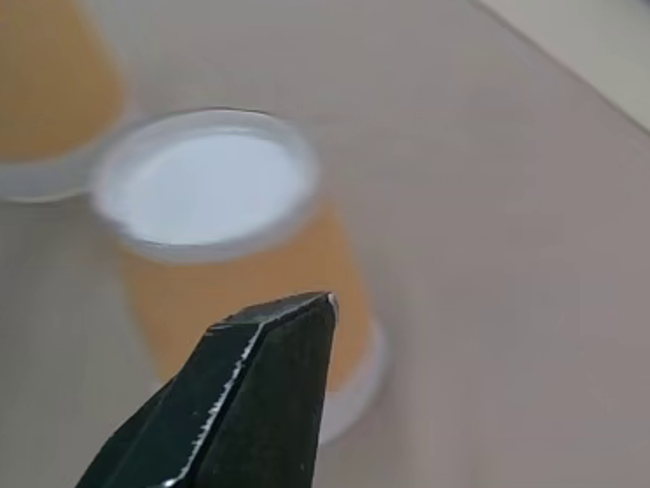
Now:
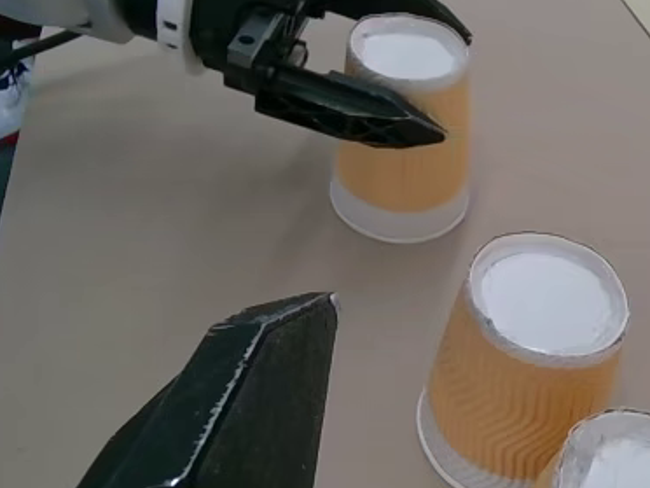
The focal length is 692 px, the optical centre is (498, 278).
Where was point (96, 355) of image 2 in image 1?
out of view
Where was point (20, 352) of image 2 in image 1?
out of view
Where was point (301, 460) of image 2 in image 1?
on the gripper
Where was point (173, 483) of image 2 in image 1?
on the gripper
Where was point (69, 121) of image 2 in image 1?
out of view
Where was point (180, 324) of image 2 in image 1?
out of view
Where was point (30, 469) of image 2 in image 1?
out of view
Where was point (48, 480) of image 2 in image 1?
out of view
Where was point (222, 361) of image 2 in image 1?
on the gripper
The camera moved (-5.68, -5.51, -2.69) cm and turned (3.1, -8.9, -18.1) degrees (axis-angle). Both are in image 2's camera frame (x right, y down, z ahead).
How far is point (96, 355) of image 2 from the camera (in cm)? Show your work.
In image 1: out of view, so can't triangulate
Depth by eye ≈ 26.9 cm
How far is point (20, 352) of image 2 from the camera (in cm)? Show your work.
In image 1: out of view, so can't triangulate
Depth by eye ≈ 26.5 cm
